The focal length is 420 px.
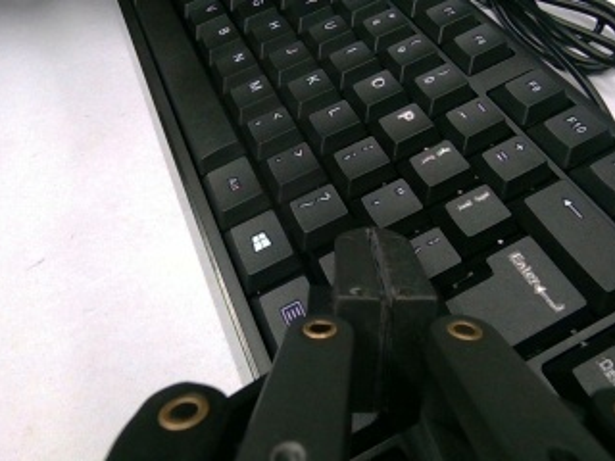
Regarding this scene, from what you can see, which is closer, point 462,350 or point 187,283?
point 462,350

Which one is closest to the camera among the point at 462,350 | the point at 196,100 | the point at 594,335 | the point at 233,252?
the point at 462,350

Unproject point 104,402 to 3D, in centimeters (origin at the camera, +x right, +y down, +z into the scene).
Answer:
(-6.0, 5.1, 12.6)

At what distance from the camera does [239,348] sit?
126 mm

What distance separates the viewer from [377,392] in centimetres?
7.4

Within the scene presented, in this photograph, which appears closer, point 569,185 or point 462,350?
point 462,350

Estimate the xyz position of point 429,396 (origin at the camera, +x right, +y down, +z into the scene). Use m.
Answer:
(0.021, 0.028, 0.069)

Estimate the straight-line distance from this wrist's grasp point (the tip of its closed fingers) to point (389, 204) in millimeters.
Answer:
19

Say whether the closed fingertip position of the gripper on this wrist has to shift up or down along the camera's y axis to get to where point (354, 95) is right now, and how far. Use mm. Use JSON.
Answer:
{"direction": "up", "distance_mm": 53}

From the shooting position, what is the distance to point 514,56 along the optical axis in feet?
0.462

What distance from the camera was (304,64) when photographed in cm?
15.6

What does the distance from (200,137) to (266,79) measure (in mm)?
33

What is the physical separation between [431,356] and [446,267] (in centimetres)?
4.7

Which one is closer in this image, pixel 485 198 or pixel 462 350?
pixel 462 350

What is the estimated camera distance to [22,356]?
0.138 meters

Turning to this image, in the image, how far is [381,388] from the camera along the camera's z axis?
0.074 meters

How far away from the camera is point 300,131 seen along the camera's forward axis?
0.146 m

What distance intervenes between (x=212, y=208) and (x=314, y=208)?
0.035 metres

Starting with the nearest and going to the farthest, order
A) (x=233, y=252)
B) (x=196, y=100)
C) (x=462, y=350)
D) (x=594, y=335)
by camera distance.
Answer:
(x=462, y=350)
(x=594, y=335)
(x=233, y=252)
(x=196, y=100)

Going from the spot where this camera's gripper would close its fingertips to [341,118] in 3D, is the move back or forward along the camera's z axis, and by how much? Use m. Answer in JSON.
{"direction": "forward", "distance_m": 0.026}

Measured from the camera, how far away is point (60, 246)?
157 mm

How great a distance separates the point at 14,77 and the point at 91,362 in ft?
0.536

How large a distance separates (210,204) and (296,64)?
63 millimetres

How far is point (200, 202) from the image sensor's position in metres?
0.138

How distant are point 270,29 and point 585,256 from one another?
0.139 metres

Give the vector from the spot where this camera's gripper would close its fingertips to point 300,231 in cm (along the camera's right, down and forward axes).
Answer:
(-1.6, -0.6, 1.0)

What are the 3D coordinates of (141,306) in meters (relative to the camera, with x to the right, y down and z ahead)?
(-0.054, 0.025, 0.139)
